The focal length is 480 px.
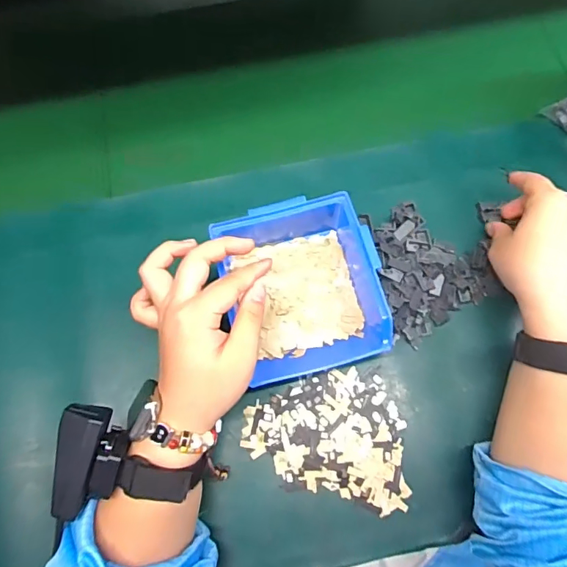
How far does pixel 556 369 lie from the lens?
1.083 ft

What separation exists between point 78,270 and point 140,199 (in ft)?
0.301

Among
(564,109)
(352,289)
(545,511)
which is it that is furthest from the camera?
(564,109)

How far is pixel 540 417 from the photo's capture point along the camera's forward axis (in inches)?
13.42

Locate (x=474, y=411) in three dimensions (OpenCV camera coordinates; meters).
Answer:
(0.164, 0.110, 0.410)

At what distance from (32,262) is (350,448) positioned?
339 mm

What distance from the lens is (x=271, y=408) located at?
0.408 m

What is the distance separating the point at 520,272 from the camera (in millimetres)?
364

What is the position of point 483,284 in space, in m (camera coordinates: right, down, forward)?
(0.181, 0.001, 0.432)

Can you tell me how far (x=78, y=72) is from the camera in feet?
2.184

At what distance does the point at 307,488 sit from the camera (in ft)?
1.266

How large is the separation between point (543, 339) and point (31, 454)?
42.2 cm

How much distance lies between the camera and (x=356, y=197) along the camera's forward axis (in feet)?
1.517

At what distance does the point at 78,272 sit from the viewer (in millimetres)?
460

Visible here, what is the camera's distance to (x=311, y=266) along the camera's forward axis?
435 millimetres

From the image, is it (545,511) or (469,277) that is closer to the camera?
(545,511)

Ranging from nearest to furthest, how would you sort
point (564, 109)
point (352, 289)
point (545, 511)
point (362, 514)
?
point (545, 511) → point (362, 514) → point (352, 289) → point (564, 109)

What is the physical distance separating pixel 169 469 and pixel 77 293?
0.707 feet

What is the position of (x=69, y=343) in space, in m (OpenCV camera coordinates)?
(-0.198, 0.056, 0.440)

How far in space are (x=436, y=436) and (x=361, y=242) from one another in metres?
0.174

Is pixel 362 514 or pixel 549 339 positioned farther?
pixel 362 514

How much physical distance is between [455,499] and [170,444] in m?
0.232

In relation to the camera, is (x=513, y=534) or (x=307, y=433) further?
(x=307, y=433)
